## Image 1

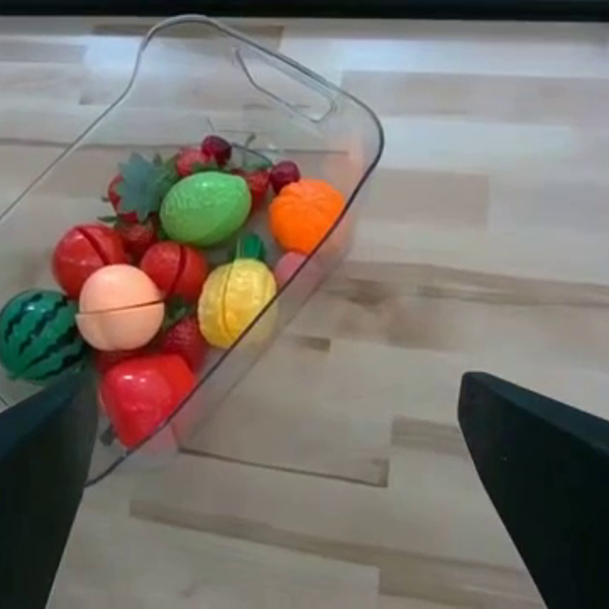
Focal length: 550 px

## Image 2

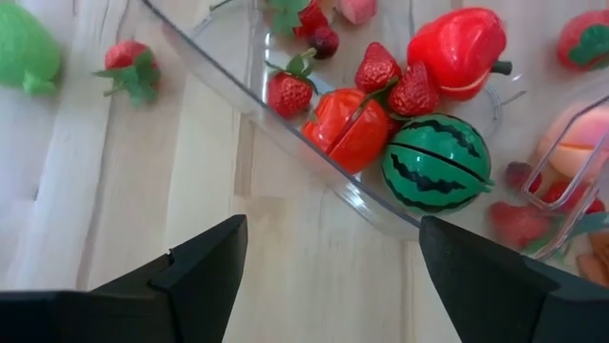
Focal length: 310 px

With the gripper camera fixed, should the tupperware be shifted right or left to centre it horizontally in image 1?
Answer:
Right.
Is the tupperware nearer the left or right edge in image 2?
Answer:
Right.
